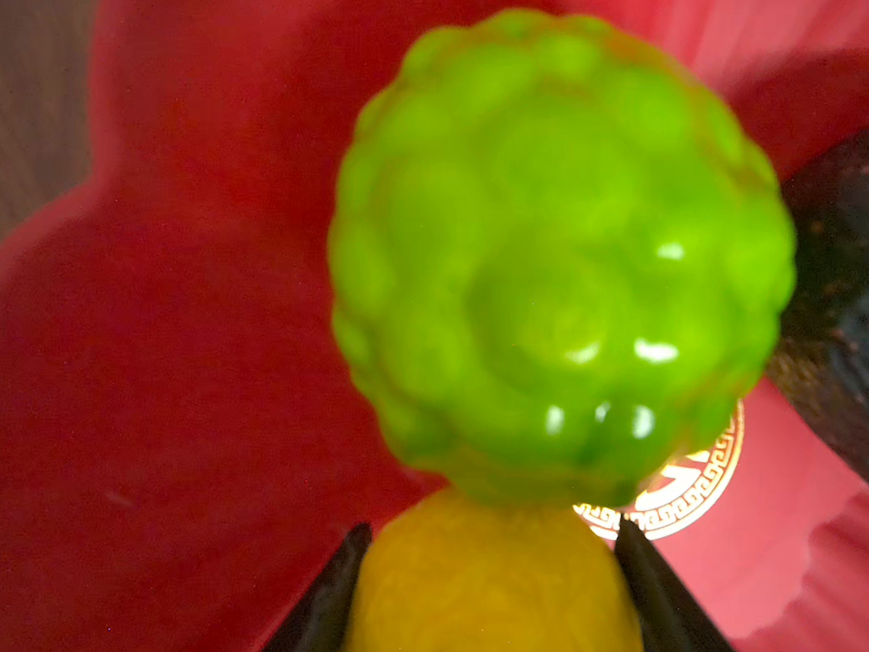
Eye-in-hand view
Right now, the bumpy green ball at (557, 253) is 69 mm from the gripper tips.
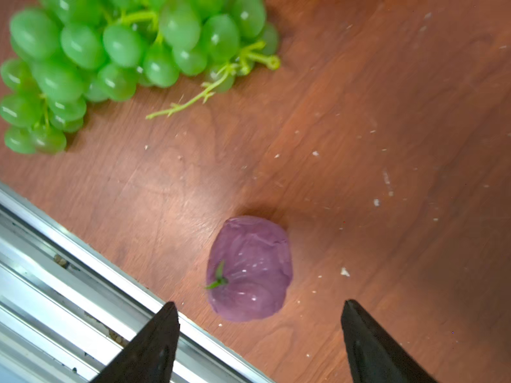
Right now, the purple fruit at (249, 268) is 25 mm from the gripper tips.
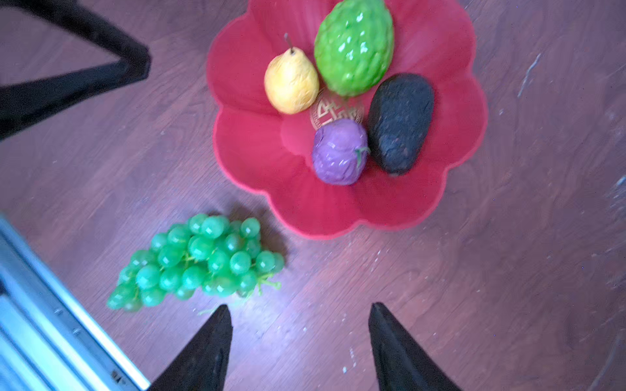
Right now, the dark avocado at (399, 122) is 169 mm from the gripper tips.
